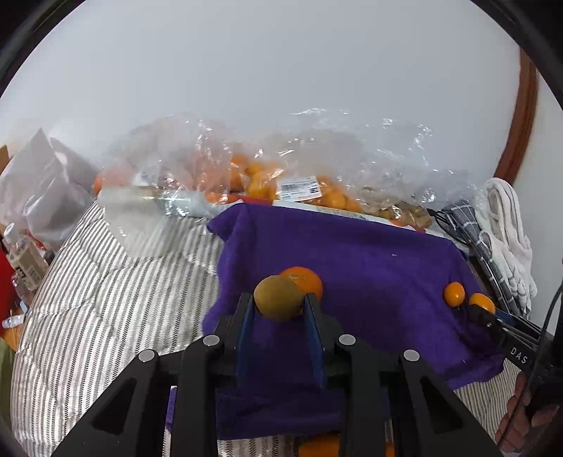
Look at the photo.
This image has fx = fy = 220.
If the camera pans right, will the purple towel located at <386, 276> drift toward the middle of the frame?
Yes
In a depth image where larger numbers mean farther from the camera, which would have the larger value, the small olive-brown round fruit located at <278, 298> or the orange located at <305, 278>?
The orange
